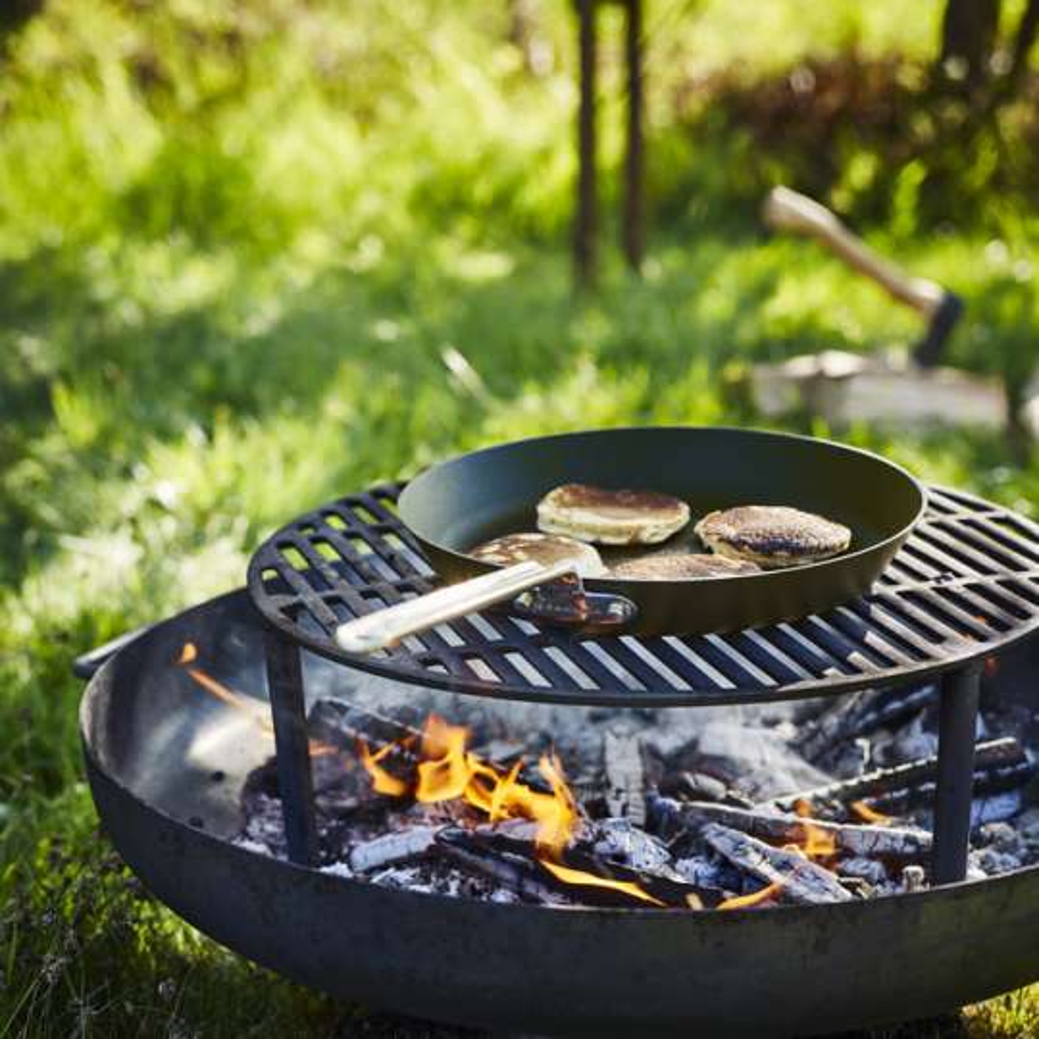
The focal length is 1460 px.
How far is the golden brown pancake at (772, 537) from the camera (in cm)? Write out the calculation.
Opposite edges: (695, 534), (852, 534)
Physical span ≈ 24.9 cm
Apparent span = 852 − 695 = 157 px
Depth = focal length × physical span ÷ apparent span = 1460 × 24.9 ÷ 157 = 231.6 cm
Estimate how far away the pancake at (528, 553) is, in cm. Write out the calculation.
Opposite edges: (471, 553), (606, 569)
Physical span ≈ 21.1 cm
Apparent span = √((606 − 471)² + (569 − 553)²) = 136 px
Depth = focal length × physical span ÷ apparent span = 1460 × 21.1 ÷ 136 = 226.5 cm
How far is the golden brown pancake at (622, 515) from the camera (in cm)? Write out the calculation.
Opposite edges: (536, 505), (688, 524)
Physical span ≈ 26.0 cm
Apparent span = √((688 − 536)² + (524 − 505)²) = 153 px
Depth = focal length × physical span ÷ apparent span = 1460 × 26.0 ÷ 153 = 248.1 cm
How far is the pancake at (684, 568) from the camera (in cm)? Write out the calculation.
Opposite edges: (607, 569), (761, 569)
Physical span ≈ 23.7 cm
Apparent span = 761 − 607 = 154 px
Depth = focal length × physical span ÷ apparent span = 1460 × 23.7 ÷ 154 = 224.7 cm
